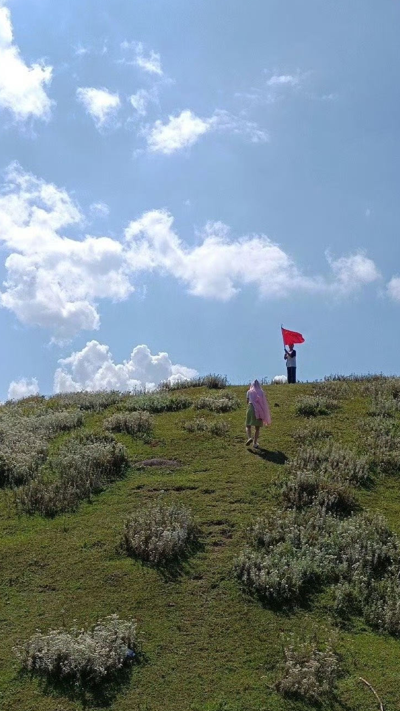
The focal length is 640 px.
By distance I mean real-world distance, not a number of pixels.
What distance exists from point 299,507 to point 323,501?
52cm

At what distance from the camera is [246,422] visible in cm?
1834

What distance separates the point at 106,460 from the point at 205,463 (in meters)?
2.57

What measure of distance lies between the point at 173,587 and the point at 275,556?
191 cm

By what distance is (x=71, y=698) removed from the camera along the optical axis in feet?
27.8

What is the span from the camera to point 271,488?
1454 cm

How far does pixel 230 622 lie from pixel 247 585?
1050 mm

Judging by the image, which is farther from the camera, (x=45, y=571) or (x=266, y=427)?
(x=266, y=427)

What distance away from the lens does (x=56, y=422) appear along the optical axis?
69.2 ft

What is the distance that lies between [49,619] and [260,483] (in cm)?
627

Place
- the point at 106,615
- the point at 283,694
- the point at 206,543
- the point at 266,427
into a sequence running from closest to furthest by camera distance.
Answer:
the point at 283,694, the point at 106,615, the point at 206,543, the point at 266,427

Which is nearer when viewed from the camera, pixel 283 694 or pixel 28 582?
pixel 283 694

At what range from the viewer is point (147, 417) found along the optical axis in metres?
20.3

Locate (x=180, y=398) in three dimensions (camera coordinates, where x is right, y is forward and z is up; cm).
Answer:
(-70, 2347, -160)

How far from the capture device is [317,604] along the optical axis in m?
10.3

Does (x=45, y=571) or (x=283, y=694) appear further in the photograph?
(x=45, y=571)

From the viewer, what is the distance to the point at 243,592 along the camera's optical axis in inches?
421

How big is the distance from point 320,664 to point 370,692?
75 cm

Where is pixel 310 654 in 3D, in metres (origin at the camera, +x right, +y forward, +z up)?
(1.58, 8.85, -4.28)

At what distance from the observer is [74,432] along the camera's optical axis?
20.0m

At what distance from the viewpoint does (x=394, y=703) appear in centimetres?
796

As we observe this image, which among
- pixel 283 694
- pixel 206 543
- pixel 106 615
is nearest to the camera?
pixel 283 694

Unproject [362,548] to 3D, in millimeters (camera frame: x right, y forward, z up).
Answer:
(3030, 11685, -3624)
